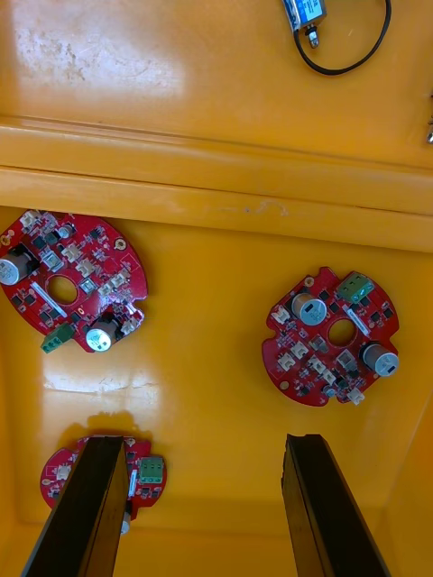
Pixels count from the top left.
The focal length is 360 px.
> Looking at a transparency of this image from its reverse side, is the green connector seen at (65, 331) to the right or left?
right
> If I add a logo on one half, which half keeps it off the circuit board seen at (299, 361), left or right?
left
